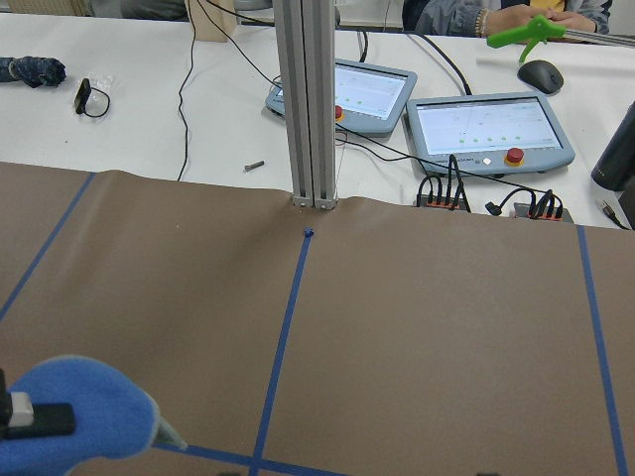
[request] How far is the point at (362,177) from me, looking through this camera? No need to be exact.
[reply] 91 centimetres.
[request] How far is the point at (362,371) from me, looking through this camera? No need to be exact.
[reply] 57 centimetres.
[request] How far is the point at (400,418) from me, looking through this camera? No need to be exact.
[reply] 53 centimetres.
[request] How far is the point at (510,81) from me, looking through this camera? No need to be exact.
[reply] 108 centimetres.
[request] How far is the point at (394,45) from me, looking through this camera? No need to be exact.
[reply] 119 centimetres.
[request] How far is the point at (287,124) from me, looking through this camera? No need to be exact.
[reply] 60 centimetres.
